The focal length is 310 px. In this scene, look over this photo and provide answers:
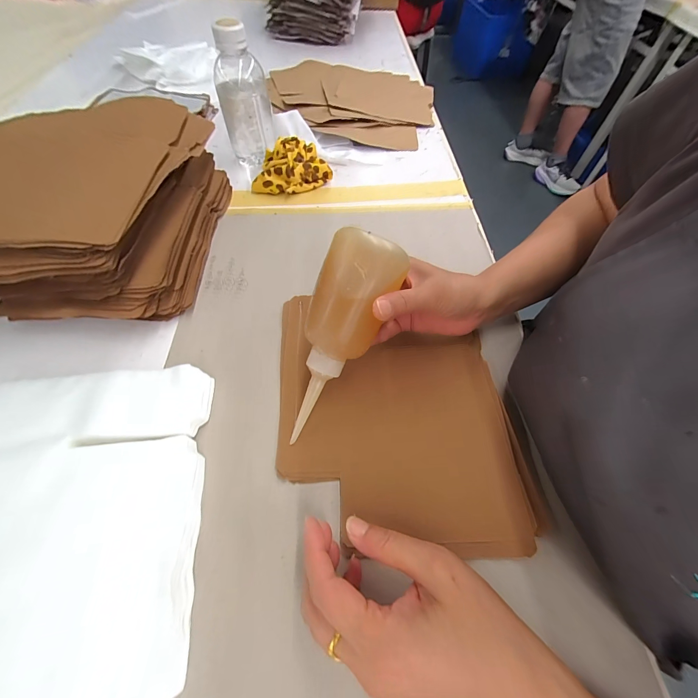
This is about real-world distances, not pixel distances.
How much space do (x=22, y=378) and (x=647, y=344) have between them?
1.541 feet

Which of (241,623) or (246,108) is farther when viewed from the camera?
(246,108)

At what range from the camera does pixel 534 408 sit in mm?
253

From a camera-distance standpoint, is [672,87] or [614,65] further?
[614,65]

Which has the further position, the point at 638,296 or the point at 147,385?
the point at 147,385

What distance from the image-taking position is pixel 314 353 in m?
0.25

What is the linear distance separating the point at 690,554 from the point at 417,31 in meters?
2.71

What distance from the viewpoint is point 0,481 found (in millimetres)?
230

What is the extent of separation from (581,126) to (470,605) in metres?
2.41

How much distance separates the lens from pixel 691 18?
1276mm

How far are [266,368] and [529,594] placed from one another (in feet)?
0.88

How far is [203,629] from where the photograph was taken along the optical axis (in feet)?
0.68

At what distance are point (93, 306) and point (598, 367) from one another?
1.330ft

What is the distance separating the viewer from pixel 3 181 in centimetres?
40.2

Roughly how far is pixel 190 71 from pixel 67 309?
0.64 meters

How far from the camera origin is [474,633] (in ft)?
0.51

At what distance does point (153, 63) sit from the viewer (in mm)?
648

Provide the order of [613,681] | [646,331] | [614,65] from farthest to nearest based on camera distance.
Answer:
[614,65]
[613,681]
[646,331]

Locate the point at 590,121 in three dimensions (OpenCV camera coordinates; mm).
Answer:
(1363, -1284, 1764)

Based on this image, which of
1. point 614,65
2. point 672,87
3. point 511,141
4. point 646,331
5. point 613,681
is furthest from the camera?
point 511,141

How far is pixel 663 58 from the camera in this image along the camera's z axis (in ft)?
4.58

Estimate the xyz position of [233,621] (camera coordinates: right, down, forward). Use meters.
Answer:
(-0.080, 0.187, 0.215)

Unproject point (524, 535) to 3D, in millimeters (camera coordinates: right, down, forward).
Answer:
(128, 136, 227)
